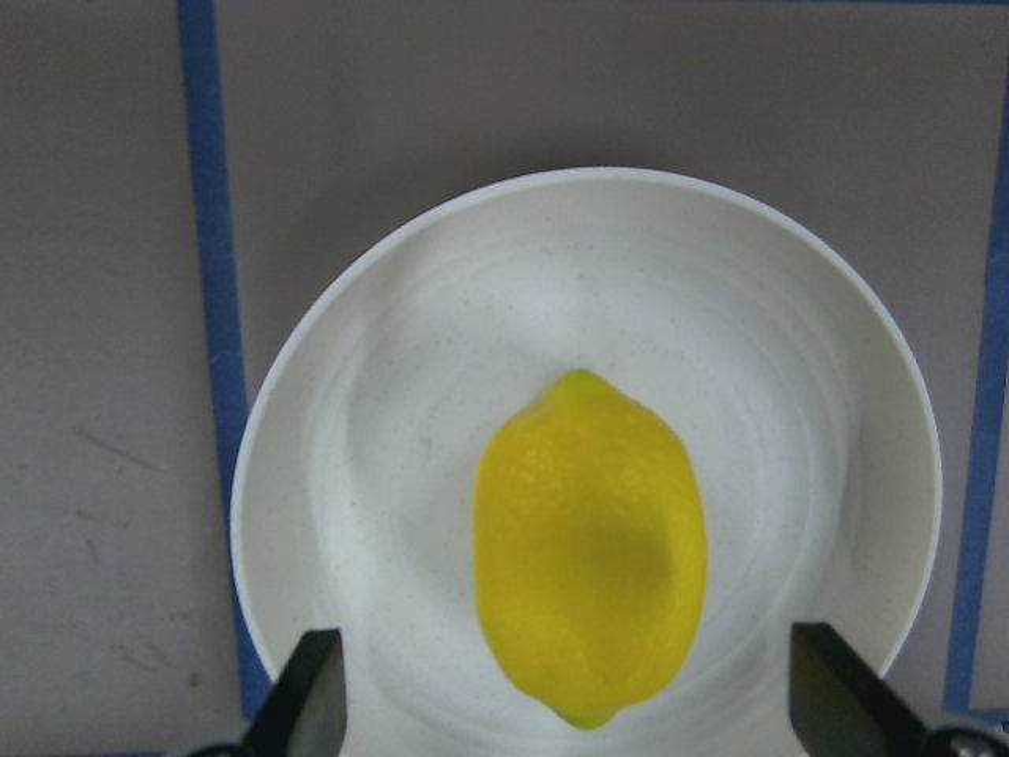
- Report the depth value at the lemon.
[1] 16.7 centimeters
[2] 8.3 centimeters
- [1]
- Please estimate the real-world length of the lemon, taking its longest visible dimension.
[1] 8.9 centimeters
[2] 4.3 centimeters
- [1]
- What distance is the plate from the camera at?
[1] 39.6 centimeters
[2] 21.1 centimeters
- [2]
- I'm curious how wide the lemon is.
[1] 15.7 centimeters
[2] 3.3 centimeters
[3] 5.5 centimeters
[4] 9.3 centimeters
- [3]
